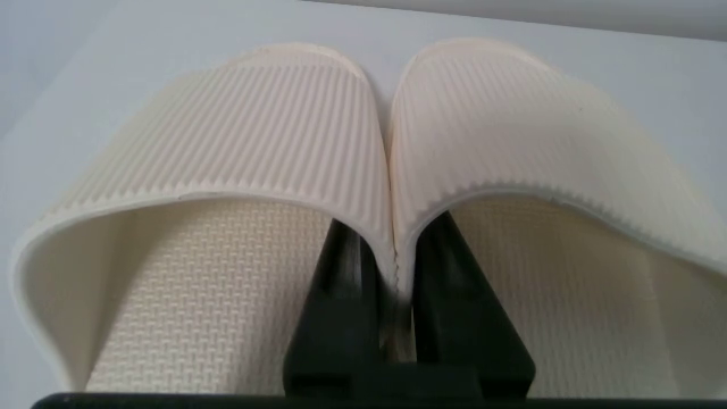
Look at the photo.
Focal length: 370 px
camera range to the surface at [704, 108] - 19.9 cm
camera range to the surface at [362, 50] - 21.1 cm
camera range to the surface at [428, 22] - 22.6 cm
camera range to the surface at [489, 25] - 22.7 cm
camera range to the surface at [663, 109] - 19.9 cm
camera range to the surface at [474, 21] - 22.8 cm
